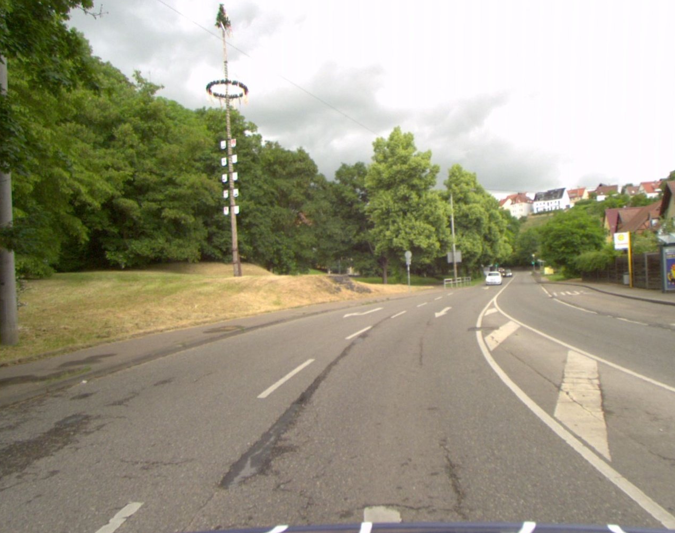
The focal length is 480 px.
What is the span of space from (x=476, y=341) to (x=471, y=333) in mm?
1598

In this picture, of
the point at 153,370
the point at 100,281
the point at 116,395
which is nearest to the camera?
the point at 116,395

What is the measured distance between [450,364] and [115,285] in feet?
67.8

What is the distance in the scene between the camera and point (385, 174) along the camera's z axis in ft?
146

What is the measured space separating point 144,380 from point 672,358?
9.44 meters

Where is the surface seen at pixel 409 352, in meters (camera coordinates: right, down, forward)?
(1.56, 1.84, 10.14)

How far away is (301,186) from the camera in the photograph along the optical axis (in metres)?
64.5

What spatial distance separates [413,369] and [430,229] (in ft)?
117

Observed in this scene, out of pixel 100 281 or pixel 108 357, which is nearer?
pixel 108 357

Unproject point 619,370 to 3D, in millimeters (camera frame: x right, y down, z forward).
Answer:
(4656, 1712, 7572)

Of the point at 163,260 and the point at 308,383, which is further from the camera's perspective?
the point at 163,260

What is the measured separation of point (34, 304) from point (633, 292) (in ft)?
89.7

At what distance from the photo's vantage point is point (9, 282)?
1058 centimetres

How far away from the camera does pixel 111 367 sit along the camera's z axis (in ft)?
30.6

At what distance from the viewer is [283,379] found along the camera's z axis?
8047 mm

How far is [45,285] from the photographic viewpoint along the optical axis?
23.1 meters

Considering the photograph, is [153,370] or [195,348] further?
[195,348]

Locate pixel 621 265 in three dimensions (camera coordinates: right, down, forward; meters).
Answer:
(20.18, -0.06, 32.82)

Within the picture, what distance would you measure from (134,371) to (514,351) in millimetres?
7469

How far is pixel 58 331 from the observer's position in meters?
12.8

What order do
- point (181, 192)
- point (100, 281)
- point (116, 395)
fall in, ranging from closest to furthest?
point (116, 395)
point (100, 281)
point (181, 192)

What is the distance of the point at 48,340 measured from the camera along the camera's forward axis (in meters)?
12.2

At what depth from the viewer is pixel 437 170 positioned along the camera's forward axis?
1754 inches
